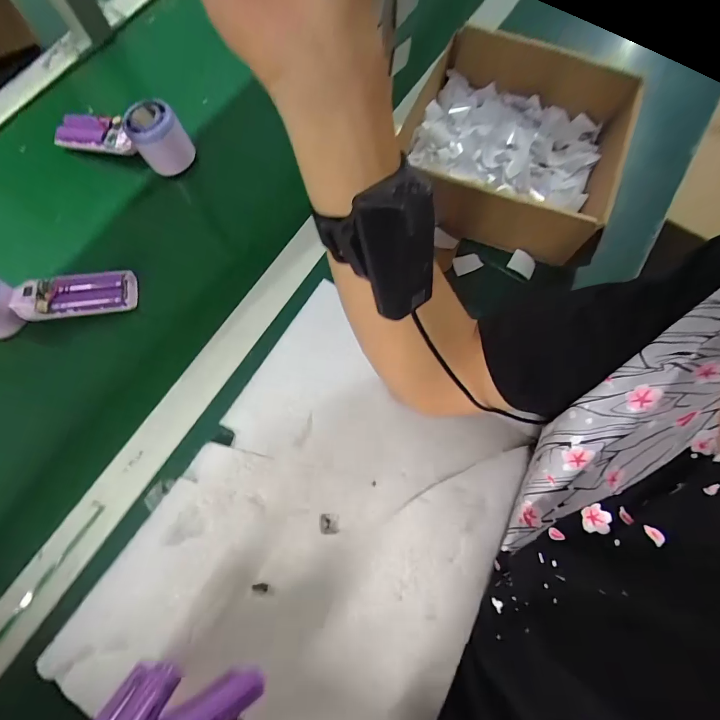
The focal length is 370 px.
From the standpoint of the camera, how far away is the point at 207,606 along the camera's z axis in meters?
0.301

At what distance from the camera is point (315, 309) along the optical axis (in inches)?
13.77

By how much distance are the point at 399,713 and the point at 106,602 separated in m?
0.253

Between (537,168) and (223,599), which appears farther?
(537,168)

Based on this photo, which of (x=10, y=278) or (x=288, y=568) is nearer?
(x=288, y=568)

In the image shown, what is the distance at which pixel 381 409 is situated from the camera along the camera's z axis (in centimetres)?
33.8

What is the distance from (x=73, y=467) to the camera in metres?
0.491

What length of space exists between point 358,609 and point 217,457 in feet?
0.574

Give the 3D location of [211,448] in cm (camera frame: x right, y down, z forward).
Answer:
(-13.7, 8.2, 34.0)

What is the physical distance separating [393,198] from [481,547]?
0.912ft

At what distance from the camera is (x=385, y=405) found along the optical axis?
0.338 m

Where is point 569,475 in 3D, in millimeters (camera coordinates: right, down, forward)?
(142, 78, 250)

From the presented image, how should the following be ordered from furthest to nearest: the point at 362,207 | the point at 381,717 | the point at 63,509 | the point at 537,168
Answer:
the point at 63,509 → the point at 537,168 → the point at 381,717 → the point at 362,207

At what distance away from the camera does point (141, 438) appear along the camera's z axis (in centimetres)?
34.9

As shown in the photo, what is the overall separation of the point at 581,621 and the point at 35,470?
606mm

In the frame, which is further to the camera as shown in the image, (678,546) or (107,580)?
(107,580)

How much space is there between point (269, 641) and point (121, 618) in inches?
4.88

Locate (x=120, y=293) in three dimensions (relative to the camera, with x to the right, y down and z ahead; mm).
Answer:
(-247, -69, 380)

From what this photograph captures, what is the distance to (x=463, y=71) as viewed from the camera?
438mm

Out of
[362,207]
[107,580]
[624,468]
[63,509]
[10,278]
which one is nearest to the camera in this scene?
[362,207]

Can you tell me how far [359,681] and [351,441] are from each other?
0.183 m

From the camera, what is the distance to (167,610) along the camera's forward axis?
11.82 inches

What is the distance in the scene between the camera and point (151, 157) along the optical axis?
0.419 m
